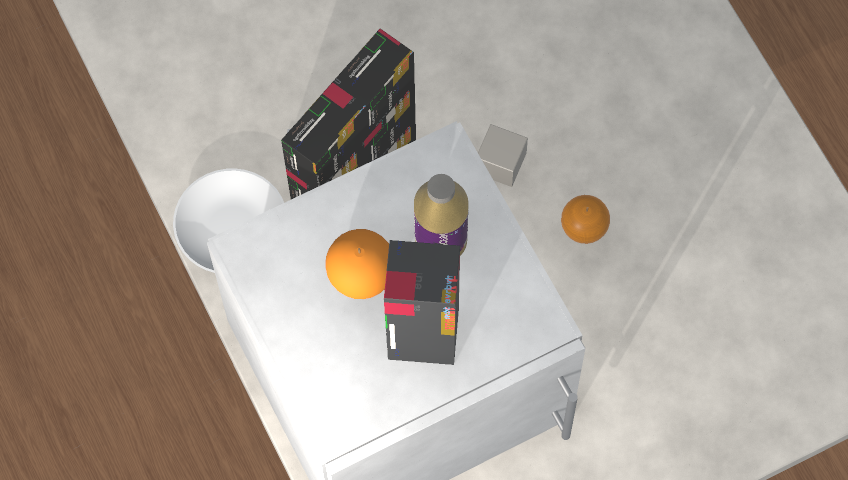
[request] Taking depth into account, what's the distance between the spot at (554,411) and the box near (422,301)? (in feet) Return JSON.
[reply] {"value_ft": 1.4}
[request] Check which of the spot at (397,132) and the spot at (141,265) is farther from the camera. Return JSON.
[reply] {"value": "spot at (141,265)"}
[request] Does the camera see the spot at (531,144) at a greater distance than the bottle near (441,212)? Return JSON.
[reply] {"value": true}
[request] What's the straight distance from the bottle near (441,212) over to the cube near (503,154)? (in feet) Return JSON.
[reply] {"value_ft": 1.4}
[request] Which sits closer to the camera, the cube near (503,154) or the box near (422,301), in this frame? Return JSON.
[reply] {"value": "box"}
